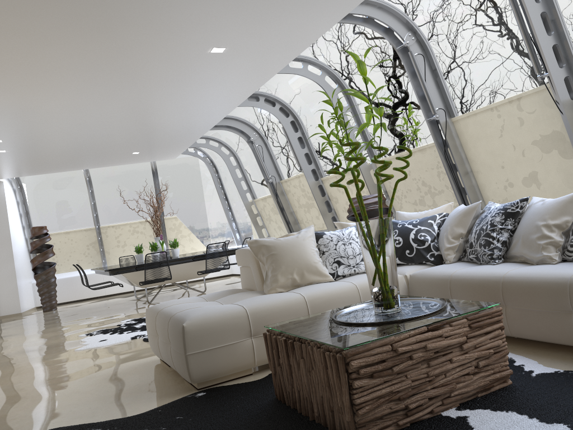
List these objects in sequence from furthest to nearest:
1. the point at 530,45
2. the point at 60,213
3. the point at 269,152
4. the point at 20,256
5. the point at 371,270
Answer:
the point at 60,213 → the point at 20,256 → the point at 269,152 → the point at 530,45 → the point at 371,270

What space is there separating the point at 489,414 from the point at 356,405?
615 millimetres

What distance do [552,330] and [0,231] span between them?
1091 centimetres

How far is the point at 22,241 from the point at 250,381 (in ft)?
32.8

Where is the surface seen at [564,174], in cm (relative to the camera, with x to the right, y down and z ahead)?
(269, -39, 479)

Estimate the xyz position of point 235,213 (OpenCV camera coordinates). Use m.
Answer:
(-1.32, -0.05, 12.75)

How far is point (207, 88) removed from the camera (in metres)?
6.38

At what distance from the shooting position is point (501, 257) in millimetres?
3546

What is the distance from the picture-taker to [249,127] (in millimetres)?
9636

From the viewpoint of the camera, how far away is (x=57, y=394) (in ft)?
12.2

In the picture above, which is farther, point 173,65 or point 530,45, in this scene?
point 173,65

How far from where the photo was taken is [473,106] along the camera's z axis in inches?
213

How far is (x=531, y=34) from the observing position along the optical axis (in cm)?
435

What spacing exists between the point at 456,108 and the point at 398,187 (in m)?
1.57

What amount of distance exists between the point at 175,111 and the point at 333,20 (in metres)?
3.19

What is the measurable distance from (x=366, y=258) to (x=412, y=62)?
3.50m

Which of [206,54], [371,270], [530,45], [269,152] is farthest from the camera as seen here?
[269,152]

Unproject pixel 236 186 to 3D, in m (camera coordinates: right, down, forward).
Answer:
(-1.12, -0.65, 11.14)

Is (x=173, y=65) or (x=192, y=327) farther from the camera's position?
(x=173, y=65)

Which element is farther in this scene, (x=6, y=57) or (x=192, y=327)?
(x=6, y=57)

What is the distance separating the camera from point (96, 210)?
477 inches

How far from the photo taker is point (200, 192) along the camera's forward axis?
41.5ft

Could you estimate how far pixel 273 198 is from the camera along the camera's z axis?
9811 mm
